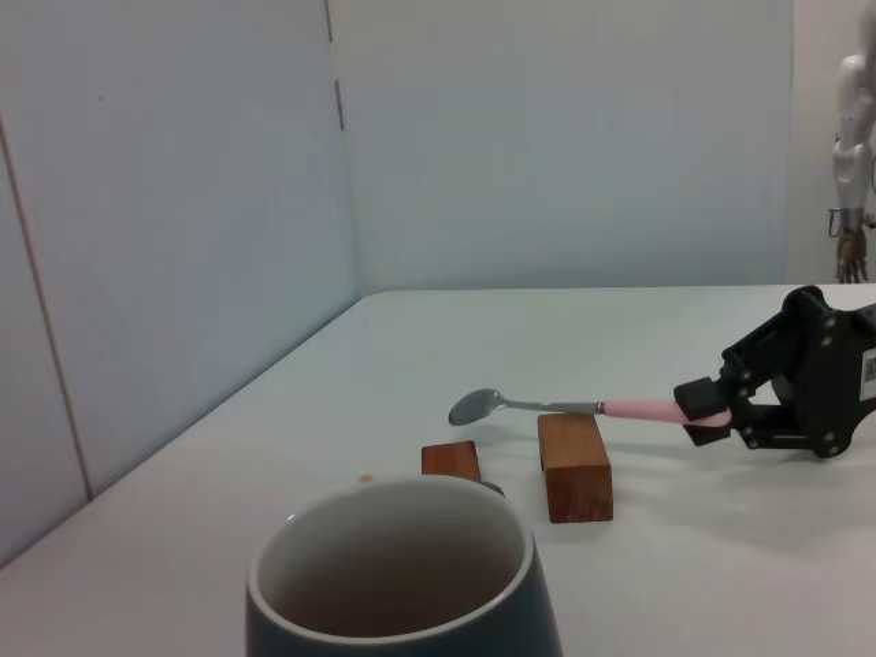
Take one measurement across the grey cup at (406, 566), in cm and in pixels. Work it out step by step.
True size ≈ 7.6 cm
Edges: (251, 566), (539, 566)
Size in pixels = 539 - 251 = 288 px
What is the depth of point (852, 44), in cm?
194.6
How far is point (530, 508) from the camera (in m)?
0.406
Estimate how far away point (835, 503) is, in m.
0.383
